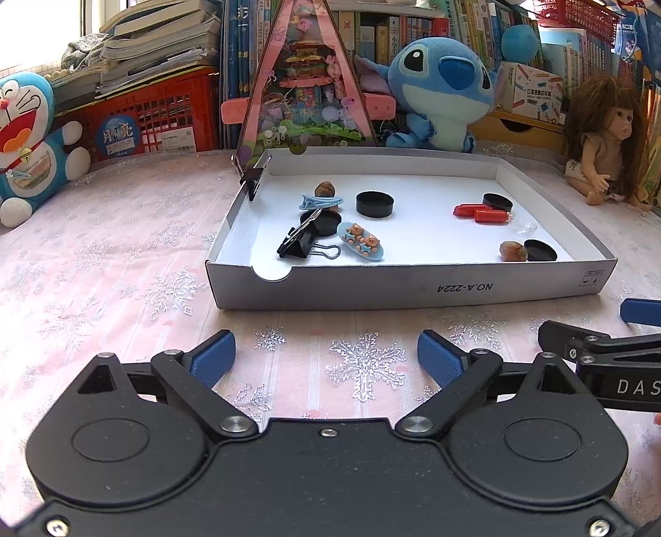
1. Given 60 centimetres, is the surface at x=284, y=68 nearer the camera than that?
Yes.
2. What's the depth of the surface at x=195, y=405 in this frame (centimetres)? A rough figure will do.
Approx. 6 centimetres.
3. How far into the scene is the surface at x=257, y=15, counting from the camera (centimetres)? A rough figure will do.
Approx. 34 centimetres.
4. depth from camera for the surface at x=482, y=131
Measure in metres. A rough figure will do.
Approx. 0.43 metres.
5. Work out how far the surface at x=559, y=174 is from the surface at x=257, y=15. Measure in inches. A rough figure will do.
Approx. 22 inches.
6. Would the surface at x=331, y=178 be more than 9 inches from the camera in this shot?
Yes.
